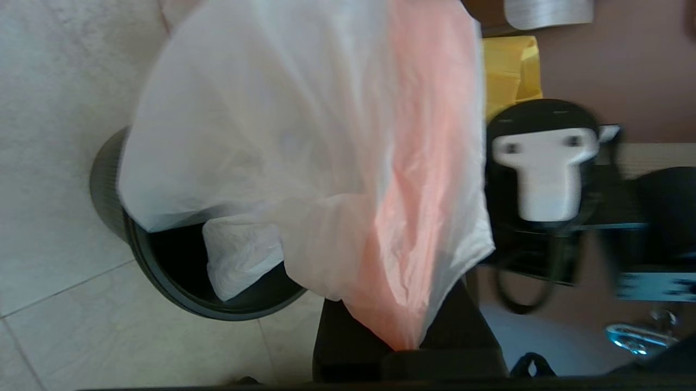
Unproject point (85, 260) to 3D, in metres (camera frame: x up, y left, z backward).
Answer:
(-0.086, 0.380, -0.507)

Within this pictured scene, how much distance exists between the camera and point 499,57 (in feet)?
2.04

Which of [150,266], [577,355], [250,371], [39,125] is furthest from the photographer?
[577,355]

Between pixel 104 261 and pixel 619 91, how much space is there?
1044 mm

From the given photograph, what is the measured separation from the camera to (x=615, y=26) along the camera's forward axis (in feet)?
2.40

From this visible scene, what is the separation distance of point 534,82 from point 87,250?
2.693 ft

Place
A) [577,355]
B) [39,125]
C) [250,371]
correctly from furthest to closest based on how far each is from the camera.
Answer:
[577,355], [250,371], [39,125]

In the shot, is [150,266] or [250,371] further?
[250,371]

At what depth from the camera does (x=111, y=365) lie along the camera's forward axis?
0.55 m

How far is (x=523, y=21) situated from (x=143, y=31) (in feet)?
1.97

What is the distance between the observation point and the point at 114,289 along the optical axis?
539mm

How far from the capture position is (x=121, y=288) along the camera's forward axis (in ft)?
1.79

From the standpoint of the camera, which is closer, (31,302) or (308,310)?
(31,302)

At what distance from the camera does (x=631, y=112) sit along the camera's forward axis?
2.518 feet

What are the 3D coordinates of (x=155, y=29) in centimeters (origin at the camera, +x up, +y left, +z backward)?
(26.7, 29.8, -54.3)

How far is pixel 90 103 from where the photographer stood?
0.50 metres

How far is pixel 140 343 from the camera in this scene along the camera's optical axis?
1.883 feet

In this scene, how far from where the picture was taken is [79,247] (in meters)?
0.50

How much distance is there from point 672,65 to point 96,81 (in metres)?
1.03

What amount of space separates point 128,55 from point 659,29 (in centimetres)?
97.1

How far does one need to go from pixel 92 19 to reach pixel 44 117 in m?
0.15

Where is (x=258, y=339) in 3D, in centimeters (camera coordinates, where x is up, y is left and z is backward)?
(-28.9, 18.6, -73.2)

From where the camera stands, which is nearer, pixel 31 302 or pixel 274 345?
pixel 31 302
